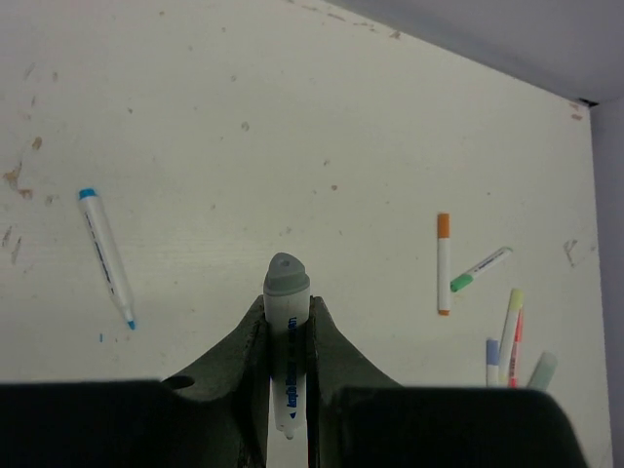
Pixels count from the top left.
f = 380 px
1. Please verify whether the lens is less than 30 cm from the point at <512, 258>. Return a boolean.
false
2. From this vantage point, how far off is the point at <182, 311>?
31.6 cm
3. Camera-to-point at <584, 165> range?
64.8 cm
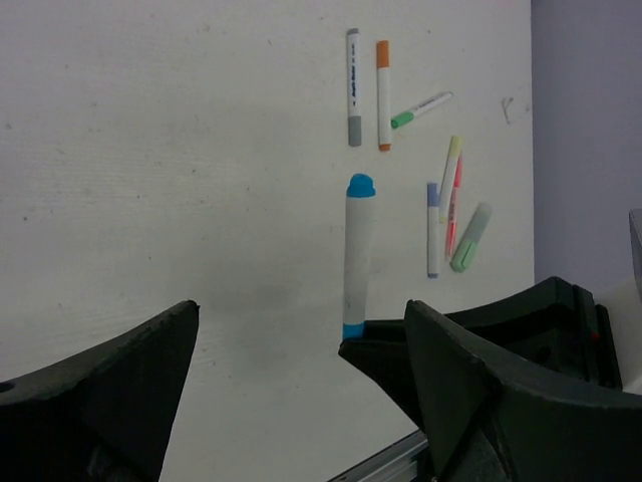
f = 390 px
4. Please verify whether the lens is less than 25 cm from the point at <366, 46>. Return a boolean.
false
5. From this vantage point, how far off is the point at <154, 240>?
30.2 cm
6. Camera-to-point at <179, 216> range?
31.3 cm
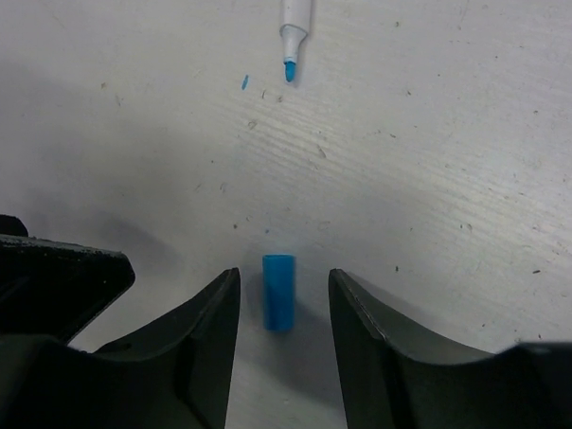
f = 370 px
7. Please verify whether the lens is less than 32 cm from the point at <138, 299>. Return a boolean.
true
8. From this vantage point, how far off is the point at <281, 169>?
16.0 cm
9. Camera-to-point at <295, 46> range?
15.5 cm
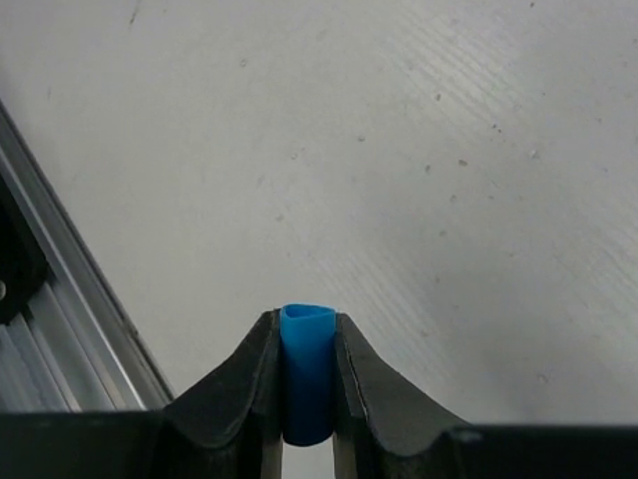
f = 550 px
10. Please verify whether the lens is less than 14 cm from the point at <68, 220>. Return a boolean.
false
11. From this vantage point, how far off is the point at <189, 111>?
30.9 cm
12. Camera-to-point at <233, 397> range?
8.7 cm
